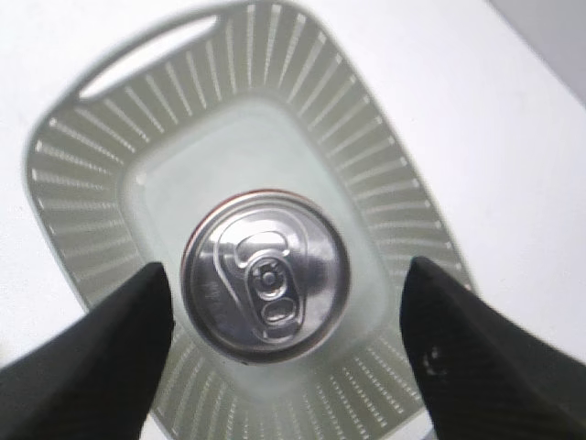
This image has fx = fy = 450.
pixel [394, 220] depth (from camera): 25.7 cm
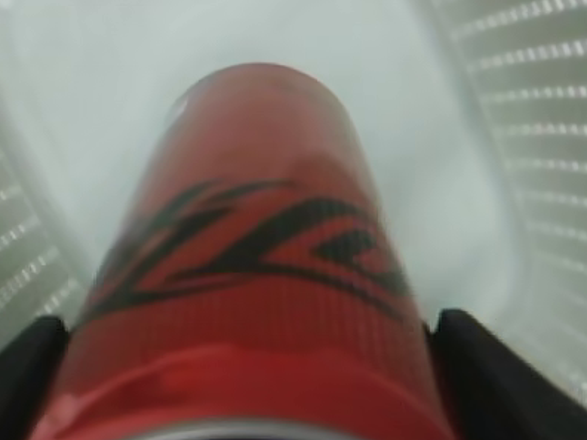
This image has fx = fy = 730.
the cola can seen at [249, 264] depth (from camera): 8.5 cm
